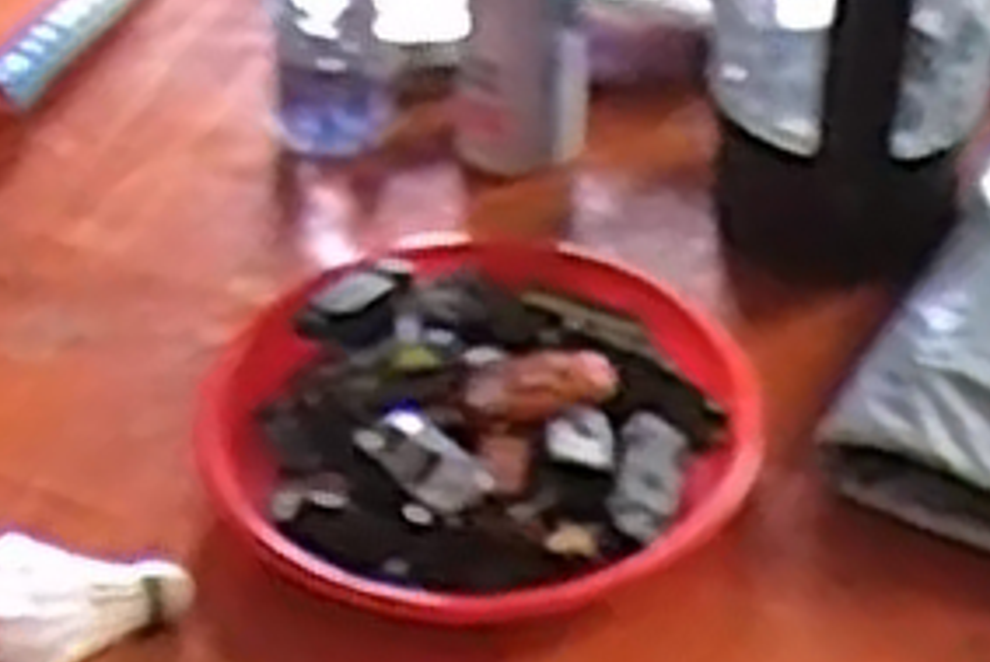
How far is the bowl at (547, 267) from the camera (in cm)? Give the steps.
Edge pixels: (195, 430), (765, 430)
Actual span ≈ 26.3 cm
Apparent span = 765 - 195 = 570 px
Focal length ≈ 2300 px
Distance = focal length · actual span / apparent span = 2300 · 26.3 / 570 = 106.1 cm
